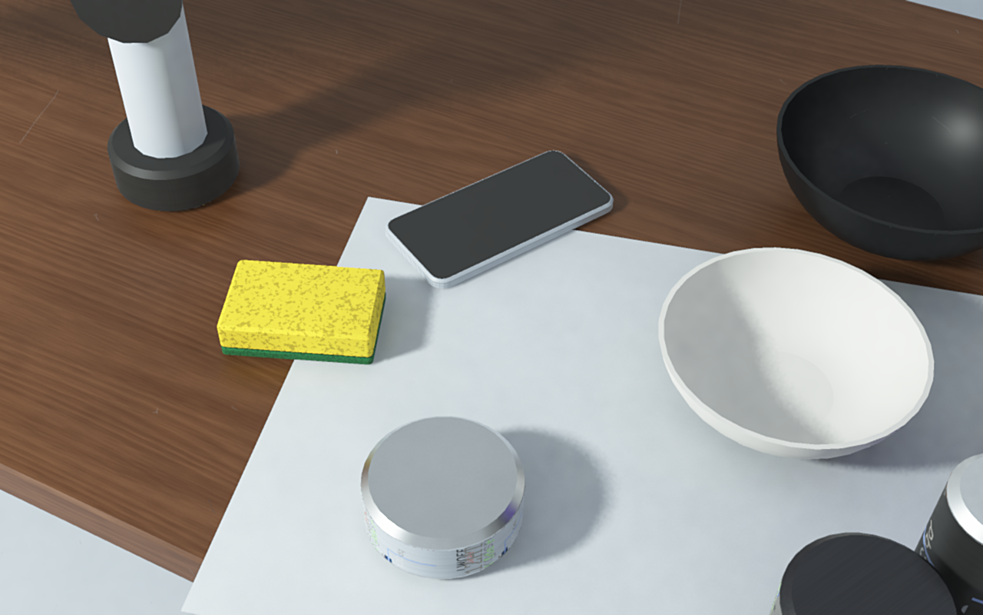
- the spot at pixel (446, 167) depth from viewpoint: 857 millimetres
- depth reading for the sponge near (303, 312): 723 millimetres
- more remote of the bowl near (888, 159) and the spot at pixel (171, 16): the bowl near (888, 159)
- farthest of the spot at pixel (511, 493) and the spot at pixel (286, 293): the spot at pixel (286, 293)
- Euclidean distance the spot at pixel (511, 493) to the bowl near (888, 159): 410 millimetres
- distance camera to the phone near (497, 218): 808 millimetres
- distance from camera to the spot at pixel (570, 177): 838 millimetres
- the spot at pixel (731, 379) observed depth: 718 millimetres
